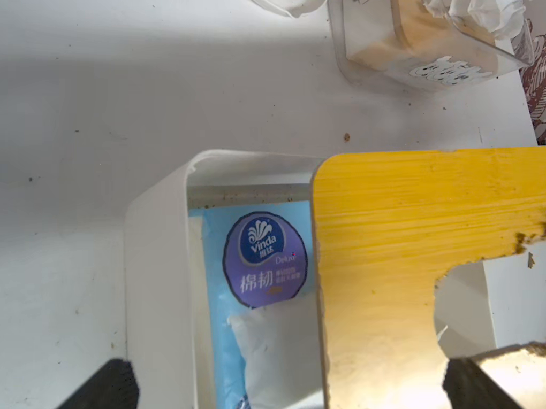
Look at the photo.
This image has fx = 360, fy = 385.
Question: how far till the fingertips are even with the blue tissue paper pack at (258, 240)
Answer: Around 7.6 cm.

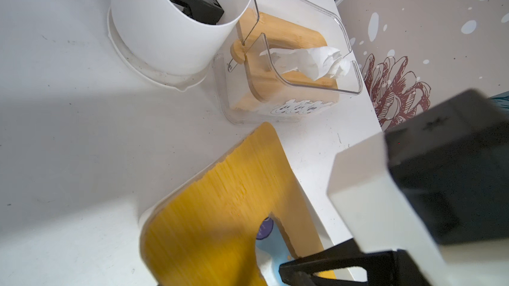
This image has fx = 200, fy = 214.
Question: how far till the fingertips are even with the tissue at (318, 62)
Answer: Around 15.7 cm.

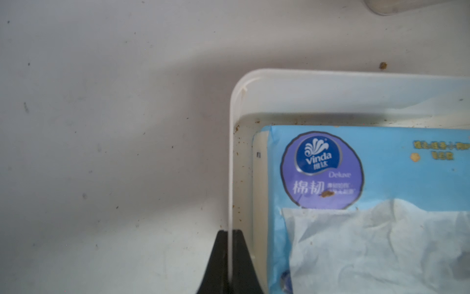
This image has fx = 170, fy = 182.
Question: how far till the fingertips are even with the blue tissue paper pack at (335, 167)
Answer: Around 2.2 cm.

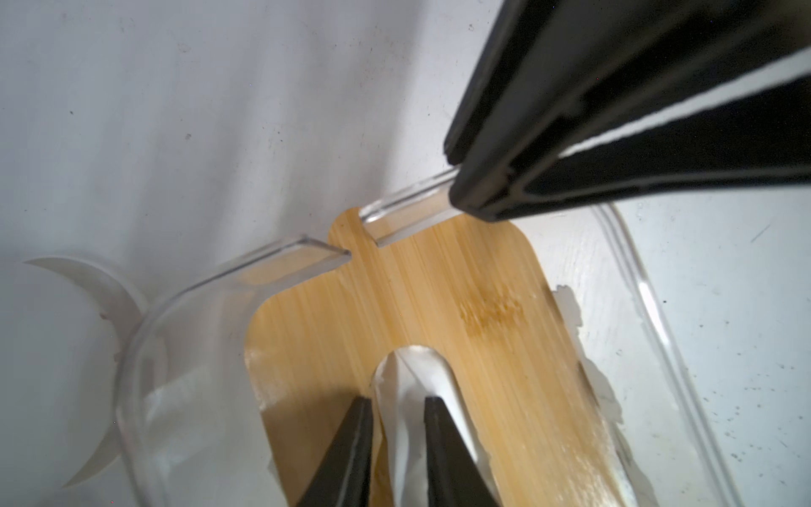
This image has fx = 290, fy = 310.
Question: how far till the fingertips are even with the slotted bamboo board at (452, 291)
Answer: Around 2.0 cm.

